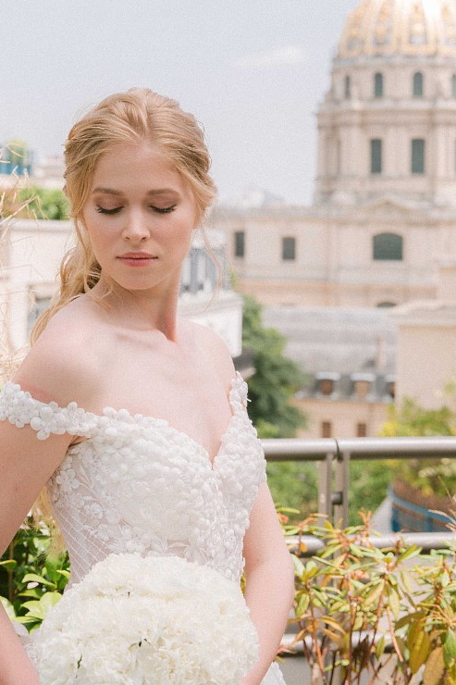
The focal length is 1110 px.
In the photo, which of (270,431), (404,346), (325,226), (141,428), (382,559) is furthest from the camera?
(325,226)

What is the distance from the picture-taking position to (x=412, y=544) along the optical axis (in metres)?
3.03

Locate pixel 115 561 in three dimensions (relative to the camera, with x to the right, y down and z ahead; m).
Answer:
(-0.16, 0.32, 1.60)

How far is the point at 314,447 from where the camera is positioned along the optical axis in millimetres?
3377

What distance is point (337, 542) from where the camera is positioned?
2986mm

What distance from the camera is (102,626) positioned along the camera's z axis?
4.97ft

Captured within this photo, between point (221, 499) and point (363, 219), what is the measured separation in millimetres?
72119

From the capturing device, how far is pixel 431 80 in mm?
79182

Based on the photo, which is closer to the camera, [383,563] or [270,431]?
[383,563]

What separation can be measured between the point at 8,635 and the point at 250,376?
50.7 m

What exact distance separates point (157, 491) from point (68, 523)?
0.17 metres

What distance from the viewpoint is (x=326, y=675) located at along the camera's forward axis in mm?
3254

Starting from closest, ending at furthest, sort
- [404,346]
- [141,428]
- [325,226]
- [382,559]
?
[141,428] → [382,559] → [404,346] → [325,226]

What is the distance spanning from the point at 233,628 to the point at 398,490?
530 inches

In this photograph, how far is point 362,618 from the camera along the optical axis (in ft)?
9.51

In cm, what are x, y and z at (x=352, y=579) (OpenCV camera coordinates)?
(32, 61, 286)

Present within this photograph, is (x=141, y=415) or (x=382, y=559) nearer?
(x=141, y=415)

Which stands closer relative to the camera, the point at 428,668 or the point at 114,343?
the point at 114,343

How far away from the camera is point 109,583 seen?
157cm

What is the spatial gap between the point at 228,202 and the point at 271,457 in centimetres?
7452

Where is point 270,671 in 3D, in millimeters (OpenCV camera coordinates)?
(81, 626, 2118)

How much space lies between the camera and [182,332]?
2095mm

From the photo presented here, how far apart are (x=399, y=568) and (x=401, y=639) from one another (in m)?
0.20
